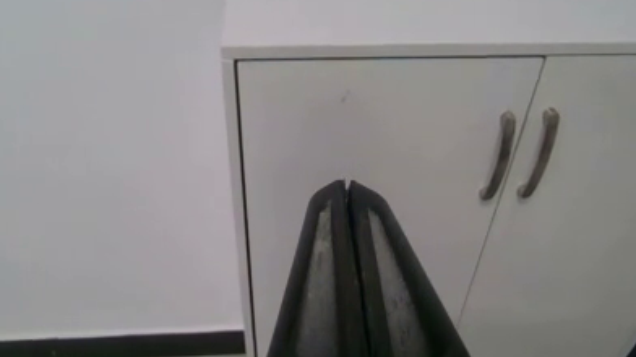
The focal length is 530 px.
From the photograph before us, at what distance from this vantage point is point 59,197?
750 mm

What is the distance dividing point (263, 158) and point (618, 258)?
1.289ft

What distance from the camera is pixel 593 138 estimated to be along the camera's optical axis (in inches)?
18.18

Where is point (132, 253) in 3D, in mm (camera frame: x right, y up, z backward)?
(-293, -119, -827)

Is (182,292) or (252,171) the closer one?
(252,171)

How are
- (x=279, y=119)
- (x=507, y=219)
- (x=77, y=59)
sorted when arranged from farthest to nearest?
1. (x=77, y=59)
2. (x=507, y=219)
3. (x=279, y=119)

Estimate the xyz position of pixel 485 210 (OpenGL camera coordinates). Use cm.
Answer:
(15.6, -3.0, -50.0)

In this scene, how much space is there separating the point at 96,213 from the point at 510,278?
0.572 meters

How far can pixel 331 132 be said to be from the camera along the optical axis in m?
0.423

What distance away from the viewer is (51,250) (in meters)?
0.807

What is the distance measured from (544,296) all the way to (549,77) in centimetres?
27.2

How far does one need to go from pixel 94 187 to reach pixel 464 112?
53.7cm

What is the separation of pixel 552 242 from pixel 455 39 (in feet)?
0.824

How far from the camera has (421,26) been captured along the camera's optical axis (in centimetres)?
41.4

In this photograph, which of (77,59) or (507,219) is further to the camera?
(77,59)

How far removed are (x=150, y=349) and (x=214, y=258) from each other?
0.263 m

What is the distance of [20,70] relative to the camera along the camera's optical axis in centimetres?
63.7

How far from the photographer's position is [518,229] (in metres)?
0.518

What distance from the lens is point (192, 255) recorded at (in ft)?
2.764

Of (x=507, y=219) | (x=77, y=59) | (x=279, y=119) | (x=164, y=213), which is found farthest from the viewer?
(x=164, y=213)

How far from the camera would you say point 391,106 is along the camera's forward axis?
417 mm

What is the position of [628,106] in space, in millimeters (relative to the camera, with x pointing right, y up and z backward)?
(253, 58, -446)
